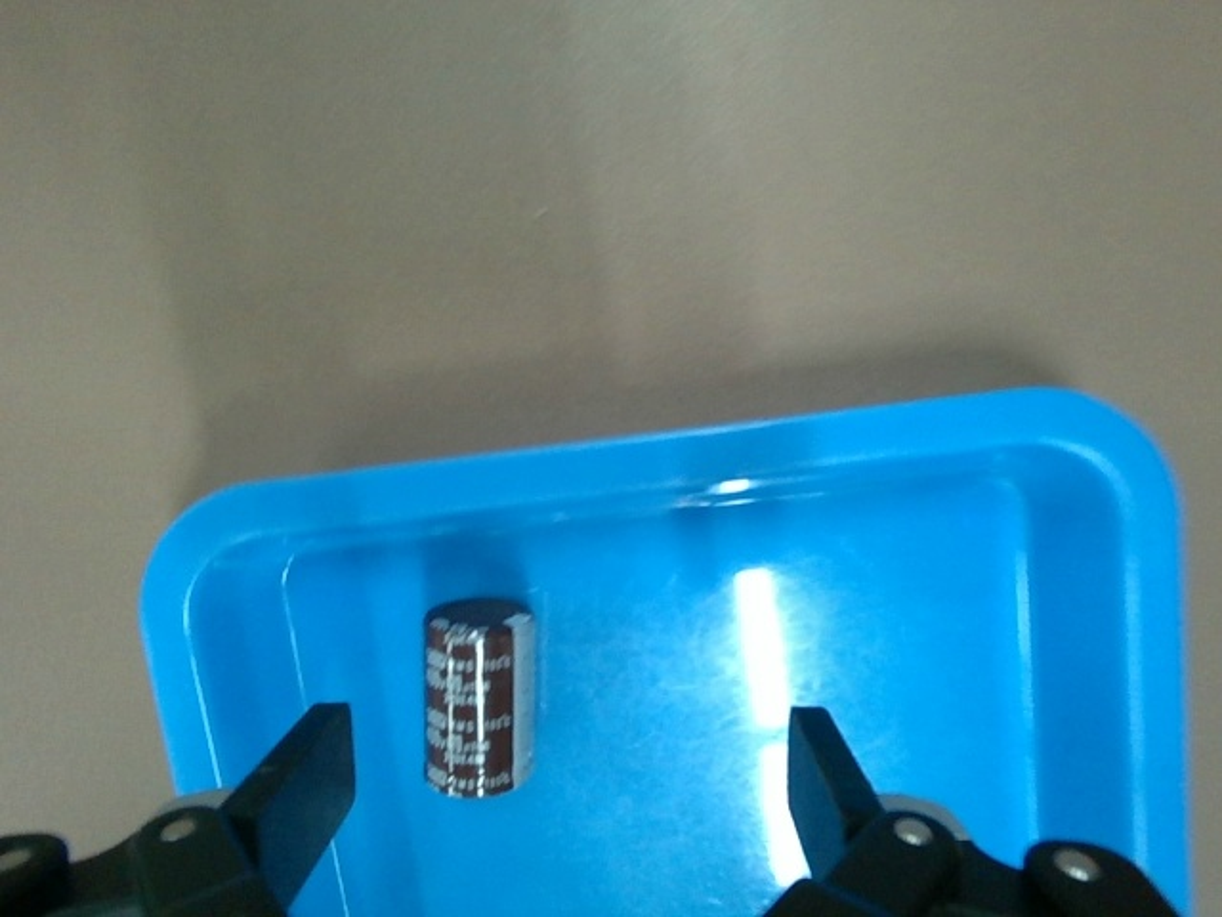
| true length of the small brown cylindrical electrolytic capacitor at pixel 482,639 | 0.05 metres. |
